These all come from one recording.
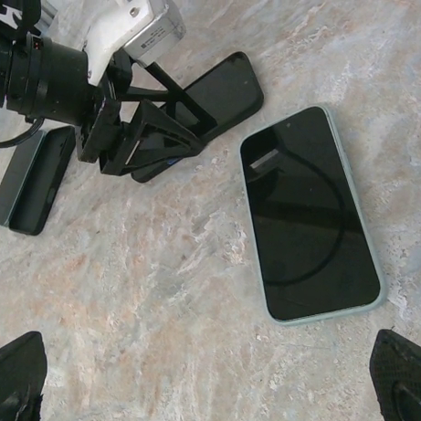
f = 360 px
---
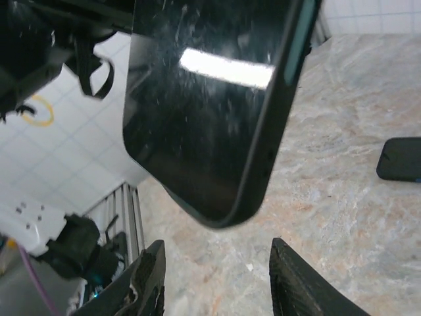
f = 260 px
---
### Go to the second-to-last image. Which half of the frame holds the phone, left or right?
right

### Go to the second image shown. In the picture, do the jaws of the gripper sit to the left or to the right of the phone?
left

